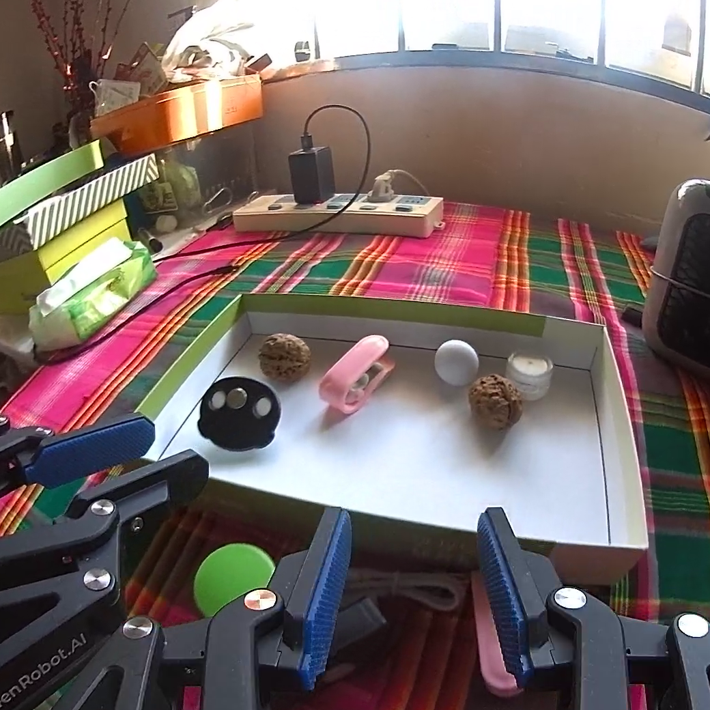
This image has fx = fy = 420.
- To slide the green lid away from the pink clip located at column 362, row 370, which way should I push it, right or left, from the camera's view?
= left
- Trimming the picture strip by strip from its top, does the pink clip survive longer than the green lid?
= no
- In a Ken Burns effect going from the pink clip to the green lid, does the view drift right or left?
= left
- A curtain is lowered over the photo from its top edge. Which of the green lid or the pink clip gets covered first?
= the pink clip
